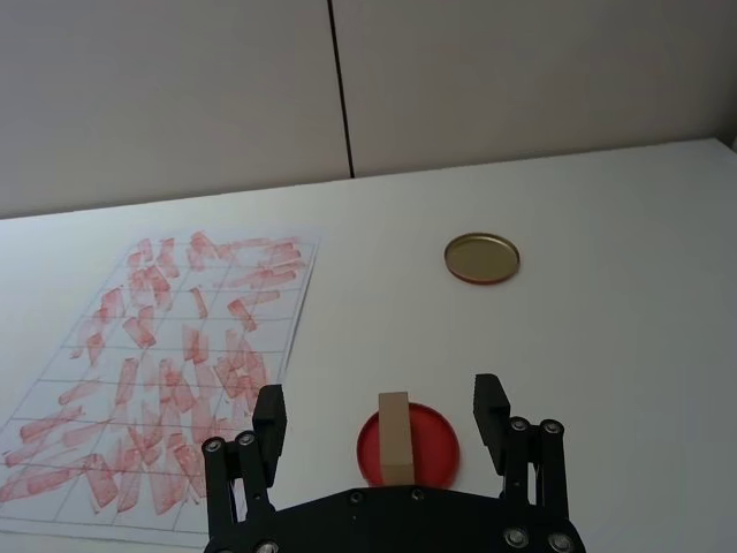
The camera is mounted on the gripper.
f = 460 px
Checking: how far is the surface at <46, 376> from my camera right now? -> Close to 35.1cm.
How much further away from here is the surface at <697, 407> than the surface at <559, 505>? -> The gap is 15.5cm.
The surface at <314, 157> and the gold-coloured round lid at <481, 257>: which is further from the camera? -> The surface at <314, 157>.
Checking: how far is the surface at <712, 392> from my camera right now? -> The camera is 29.4cm from the surface at <712, 392>.
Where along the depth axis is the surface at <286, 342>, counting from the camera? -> It's 35.5cm away.
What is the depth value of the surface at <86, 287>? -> About 42.1cm from the camera.
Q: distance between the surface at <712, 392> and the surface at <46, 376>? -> About 48.0cm.
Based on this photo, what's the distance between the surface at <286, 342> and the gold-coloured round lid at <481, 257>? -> I'd say 18.4cm.
